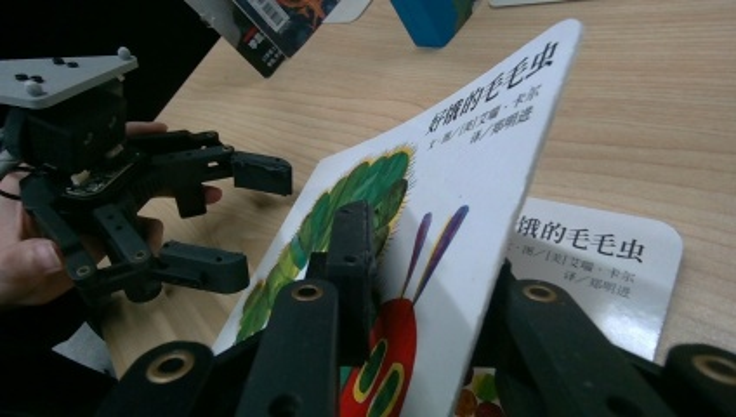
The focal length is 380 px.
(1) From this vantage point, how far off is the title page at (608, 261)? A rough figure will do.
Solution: Looking through the camera, the title page at (608, 261) is about 133mm away.
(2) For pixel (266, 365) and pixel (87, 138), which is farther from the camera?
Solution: Of the two, pixel (266, 365) and pixel (87, 138), the farther is pixel (87, 138).
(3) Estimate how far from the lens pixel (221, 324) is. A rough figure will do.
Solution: Pixel (221, 324) sits 237mm from the camera.
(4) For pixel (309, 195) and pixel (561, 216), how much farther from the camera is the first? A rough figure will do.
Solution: Relative to the camera, pixel (309, 195) is deeper than pixel (561, 216) by 84mm.
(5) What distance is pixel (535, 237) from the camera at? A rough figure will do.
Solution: Pixel (535, 237) is at a depth of 154mm.
